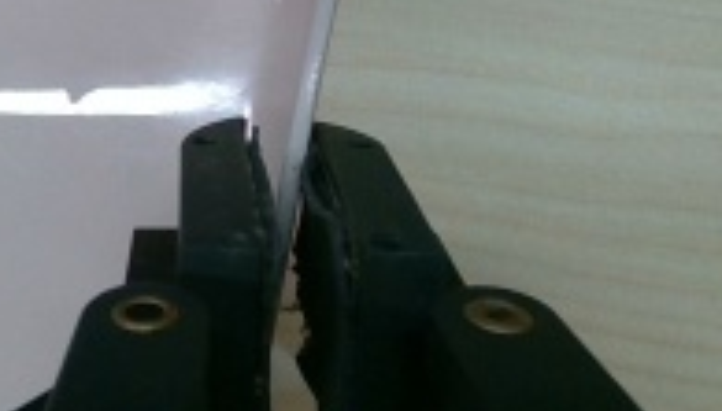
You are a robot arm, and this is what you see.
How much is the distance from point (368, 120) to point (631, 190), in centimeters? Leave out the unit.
6.7
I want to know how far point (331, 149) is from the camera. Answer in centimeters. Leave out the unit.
9.6
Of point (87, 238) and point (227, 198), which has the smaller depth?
point (227, 198)
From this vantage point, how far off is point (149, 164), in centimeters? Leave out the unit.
12.3
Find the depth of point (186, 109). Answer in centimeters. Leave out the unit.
12.7
